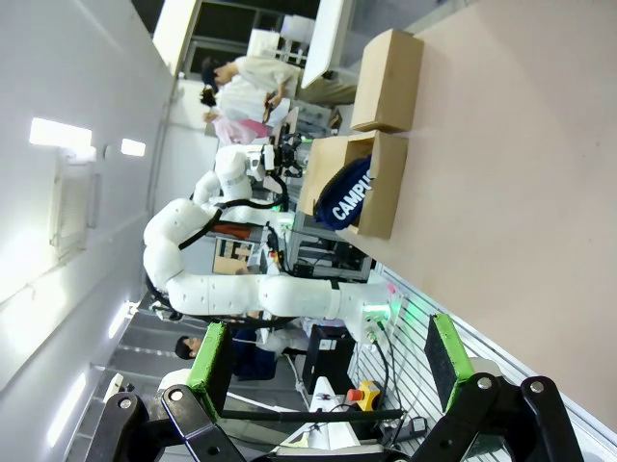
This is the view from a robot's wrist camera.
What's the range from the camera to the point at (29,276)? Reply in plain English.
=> About 1.95 m from the camera.
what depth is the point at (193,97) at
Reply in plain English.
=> The depth is 5.97 m.
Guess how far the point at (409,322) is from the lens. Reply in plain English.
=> The point at (409,322) sits about 0.92 m away.
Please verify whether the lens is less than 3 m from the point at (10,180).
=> Yep.
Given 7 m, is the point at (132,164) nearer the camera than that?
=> Yep.
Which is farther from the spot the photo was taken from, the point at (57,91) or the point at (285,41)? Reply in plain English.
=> I think the point at (285,41).
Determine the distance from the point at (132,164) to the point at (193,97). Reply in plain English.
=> Just about 2.26 m.
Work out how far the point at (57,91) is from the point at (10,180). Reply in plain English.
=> I'd say 0.79 m.
